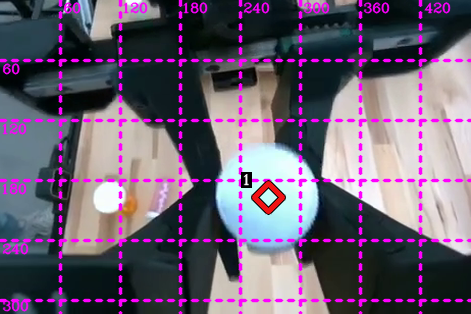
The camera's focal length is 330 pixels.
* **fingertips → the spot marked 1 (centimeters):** 2.7
